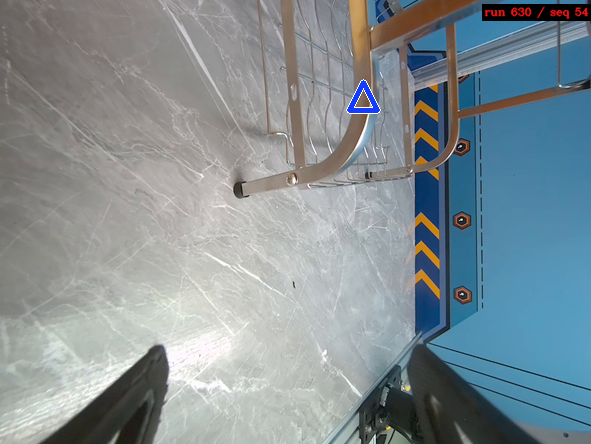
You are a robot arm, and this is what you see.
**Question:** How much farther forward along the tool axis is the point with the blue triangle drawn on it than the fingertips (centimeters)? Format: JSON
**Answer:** {"value_cm": 11}

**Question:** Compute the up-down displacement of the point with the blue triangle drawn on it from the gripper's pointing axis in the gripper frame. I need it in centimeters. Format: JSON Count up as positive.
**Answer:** {"up_cm": 8}

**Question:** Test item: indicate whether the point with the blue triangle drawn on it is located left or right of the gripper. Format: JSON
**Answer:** {"value": "right"}

